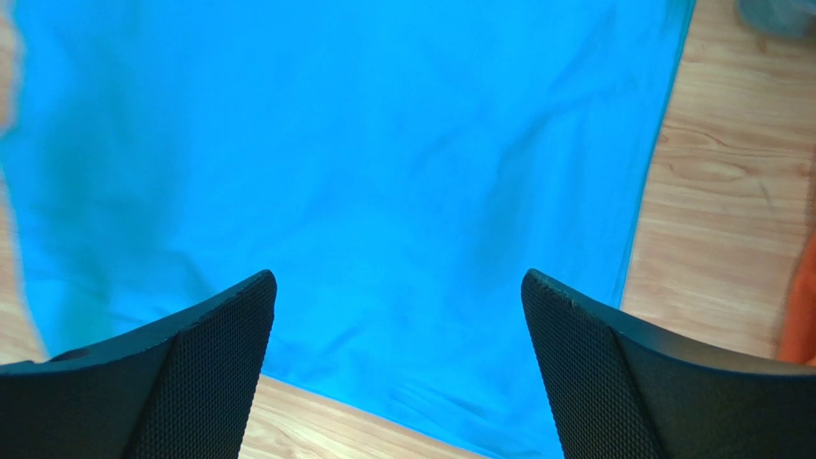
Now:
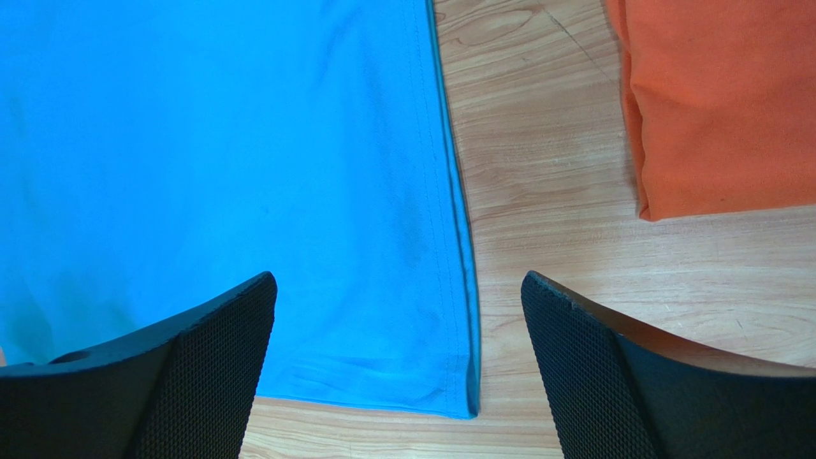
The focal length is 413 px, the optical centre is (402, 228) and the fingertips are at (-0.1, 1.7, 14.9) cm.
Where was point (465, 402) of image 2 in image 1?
out of view
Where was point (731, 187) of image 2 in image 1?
out of view
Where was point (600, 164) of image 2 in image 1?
[753, 318]
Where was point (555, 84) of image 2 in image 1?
[741, 239]
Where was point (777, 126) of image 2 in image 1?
out of view
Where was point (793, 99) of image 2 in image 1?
out of view
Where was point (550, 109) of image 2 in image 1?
[728, 257]
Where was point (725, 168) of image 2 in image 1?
out of view
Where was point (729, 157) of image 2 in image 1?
out of view
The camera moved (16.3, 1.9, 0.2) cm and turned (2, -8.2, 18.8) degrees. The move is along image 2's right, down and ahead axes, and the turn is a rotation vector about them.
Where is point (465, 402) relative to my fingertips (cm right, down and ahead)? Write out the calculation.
Match in image 1: out of view, so can't triangulate
Depth by eye: about 25.3 cm
Right of the camera = (x - centre x) * depth / focal length = (465 - 402) * 25.3 / 413 = 3.9 cm
Down from the camera = (y - centre y) * depth / focal length = (402 - 228) * 25.3 / 413 = 10.7 cm
Offset = (right, down, depth) - fingertips = (3.9, 10.7, 25.3) - (-0.1, 1.7, 14.9) = (4.0, 9.0, 10.4) cm
Between the fingers? no
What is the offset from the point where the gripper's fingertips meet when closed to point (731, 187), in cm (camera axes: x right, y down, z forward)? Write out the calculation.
Match in image 1: out of view, so can't triangulate
Depth by eye: about 17.7 cm
Right of the camera: about 14.3 cm
Down from the camera: about -1.8 cm
Offset = (right, down, depth) - fingertips = (14.3, -1.8, 17.7) - (-0.1, 1.7, 14.9) = (14.4, -3.5, 2.8) cm
Between the fingers? no
